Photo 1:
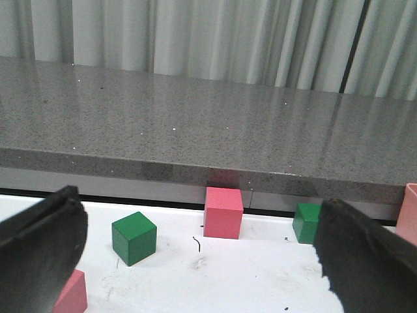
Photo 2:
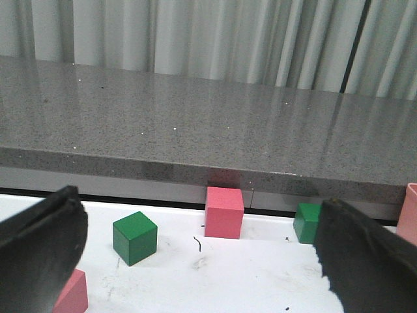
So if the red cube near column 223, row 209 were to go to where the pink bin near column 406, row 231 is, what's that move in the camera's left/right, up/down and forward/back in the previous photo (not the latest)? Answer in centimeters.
right by 31.3 centimetres, down by 4.5 centimetres and forward by 4.0 centimetres

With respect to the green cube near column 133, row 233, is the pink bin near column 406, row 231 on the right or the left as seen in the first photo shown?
right

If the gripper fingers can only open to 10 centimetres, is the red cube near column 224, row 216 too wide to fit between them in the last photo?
no

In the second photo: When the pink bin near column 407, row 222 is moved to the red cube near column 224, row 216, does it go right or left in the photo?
left

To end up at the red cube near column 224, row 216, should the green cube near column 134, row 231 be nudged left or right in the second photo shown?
right

